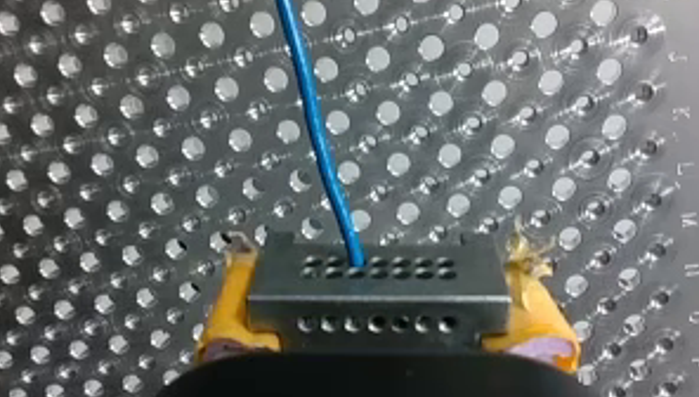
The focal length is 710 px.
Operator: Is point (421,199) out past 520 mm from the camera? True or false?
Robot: False
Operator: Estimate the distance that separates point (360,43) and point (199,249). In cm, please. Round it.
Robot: 11 cm
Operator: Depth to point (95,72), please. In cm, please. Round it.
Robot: 29 cm
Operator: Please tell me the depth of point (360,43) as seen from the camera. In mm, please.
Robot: 265 mm
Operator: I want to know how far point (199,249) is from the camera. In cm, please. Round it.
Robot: 30 cm
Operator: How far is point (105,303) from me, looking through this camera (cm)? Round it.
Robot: 32 cm
